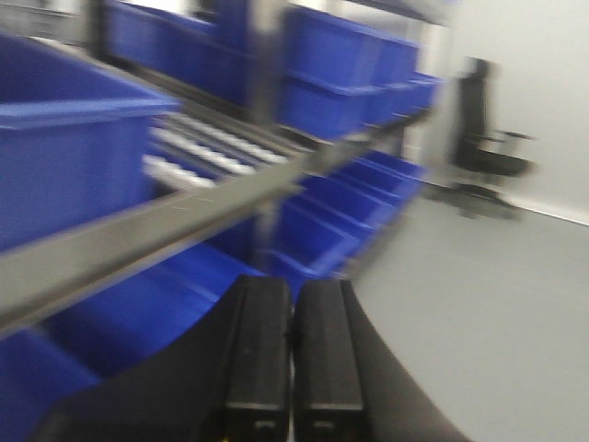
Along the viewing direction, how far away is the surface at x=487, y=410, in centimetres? 166.4 centimetres.
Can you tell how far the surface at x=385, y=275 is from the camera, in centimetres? 242.3 centimetres.
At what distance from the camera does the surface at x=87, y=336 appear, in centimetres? 102.6 centimetres.
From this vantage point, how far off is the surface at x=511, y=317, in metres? 2.292 metres.
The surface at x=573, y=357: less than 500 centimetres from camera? Yes.
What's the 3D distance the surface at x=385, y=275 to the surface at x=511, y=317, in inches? 25.1 inches.
